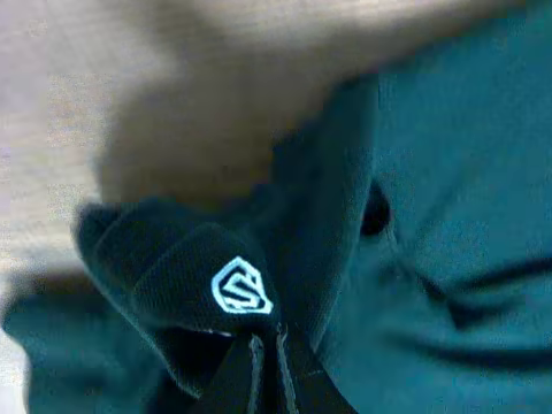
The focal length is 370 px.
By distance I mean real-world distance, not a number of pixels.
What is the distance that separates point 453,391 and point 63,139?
0.303 meters

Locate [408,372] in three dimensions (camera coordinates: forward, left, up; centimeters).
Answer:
(25.4, -9.0, -11.2)

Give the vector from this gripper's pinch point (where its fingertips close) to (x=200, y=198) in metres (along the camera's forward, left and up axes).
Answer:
(0.130, 0.043, 0.039)

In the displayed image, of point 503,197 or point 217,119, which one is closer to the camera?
point 217,119

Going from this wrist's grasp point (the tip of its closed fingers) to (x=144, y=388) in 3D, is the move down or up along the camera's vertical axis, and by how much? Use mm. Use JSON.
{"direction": "down", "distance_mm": 79}

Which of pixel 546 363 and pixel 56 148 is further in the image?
pixel 546 363

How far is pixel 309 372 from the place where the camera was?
0.065 metres

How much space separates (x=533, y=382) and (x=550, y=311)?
0.054 meters

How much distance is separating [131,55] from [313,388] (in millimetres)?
197

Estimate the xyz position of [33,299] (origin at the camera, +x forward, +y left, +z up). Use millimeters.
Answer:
(235, 155, -59)

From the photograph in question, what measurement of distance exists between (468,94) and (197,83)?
0.504 feet

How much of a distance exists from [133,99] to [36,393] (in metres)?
0.199

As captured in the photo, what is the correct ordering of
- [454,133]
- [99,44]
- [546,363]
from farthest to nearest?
[546,363]
[454,133]
[99,44]

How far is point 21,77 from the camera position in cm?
19.9

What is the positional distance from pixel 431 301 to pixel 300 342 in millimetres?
196

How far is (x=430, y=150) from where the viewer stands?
222 millimetres

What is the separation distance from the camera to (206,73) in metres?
0.206

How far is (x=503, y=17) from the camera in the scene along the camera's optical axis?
20.7 cm

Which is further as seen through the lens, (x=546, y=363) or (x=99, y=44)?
(x=546, y=363)

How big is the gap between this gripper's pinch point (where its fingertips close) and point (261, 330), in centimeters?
1.0

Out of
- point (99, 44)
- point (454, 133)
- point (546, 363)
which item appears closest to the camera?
point (99, 44)

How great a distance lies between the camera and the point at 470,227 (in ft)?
0.781

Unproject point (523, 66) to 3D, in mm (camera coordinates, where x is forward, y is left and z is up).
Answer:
(212, -140, 80)

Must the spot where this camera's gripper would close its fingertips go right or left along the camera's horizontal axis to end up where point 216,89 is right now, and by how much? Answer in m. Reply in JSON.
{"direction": "left", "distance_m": 0.031}

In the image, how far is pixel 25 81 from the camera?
19.9cm

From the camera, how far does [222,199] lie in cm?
22.6

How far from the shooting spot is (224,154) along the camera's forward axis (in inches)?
8.62
